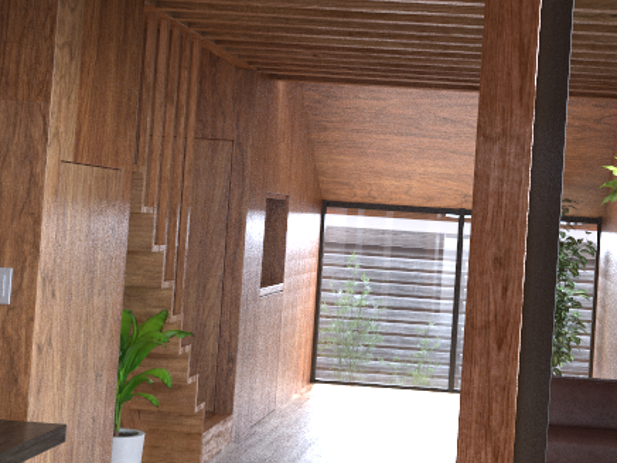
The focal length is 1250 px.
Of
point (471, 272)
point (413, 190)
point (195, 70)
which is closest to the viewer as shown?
point (471, 272)

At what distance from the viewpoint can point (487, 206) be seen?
2206 mm

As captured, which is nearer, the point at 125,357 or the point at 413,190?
the point at 125,357

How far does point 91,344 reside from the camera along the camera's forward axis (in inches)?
202

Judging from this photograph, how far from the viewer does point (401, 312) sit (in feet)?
35.1

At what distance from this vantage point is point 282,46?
6.68m

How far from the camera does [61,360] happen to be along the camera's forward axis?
4802mm

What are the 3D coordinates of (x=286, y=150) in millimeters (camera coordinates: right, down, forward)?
(-152, -575, 8972)

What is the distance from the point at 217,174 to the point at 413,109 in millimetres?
2192

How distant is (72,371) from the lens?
4.94 m

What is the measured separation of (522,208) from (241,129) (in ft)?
18.7

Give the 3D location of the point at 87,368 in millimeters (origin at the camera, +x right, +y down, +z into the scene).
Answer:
(-864, 538, 5094)

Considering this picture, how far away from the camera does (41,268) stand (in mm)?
4537

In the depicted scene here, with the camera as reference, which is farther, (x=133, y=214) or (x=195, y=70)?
(x=195, y=70)

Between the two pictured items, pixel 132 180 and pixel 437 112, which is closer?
pixel 132 180

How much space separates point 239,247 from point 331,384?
127 inches

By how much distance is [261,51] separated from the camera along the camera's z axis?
699cm

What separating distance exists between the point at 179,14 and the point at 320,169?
4.54 meters

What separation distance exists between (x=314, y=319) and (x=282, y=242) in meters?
1.71

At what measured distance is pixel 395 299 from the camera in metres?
10.7

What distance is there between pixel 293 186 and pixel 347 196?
1390 millimetres

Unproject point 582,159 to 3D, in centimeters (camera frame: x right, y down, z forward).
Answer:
(215, -57, 971)

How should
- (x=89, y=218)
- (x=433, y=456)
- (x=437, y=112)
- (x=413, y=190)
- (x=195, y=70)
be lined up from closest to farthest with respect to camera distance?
1. (x=89, y=218)
2. (x=195, y=70)
3. (x=433, y=456)
4. (x=437, y=112)
5. (x=413, y=190)
